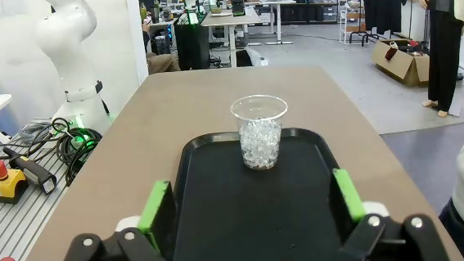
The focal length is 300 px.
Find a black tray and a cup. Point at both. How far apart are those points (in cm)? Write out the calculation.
Black tray: at (249, 222), depth: about 36.8 cm
Cup: at (258, 112), depth: about 48.9 cm
Difference across the image: about 14.0 cm
Depth difference = 48.9 - 36.8 = 12.1 cm
Straight-line distance = sqrt(difference across the image^2 + depth difference^2) = sqrt(14.0^2 + 12.1^2) = 18.5 cm
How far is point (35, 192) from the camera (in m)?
0.61
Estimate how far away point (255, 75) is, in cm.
90.1
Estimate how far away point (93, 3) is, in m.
1.75
